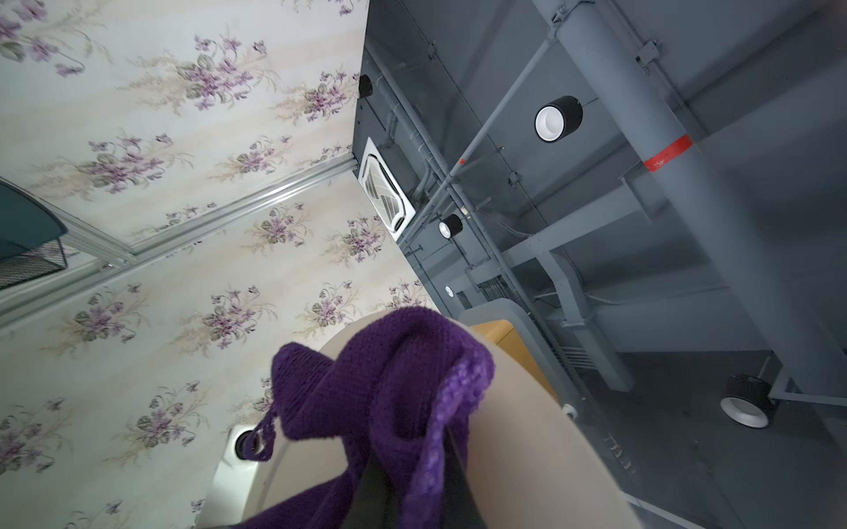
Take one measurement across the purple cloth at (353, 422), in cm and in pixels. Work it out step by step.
Actual size: about 5.9 cm
Opposite edges: (272, 405), (466, 446)
Size in the image = sqrt((466 - 272)^2 + (446 - 405)^2) = 198 px
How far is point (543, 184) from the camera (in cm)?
283.0
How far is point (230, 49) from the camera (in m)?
0.43
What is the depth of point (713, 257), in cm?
129.3
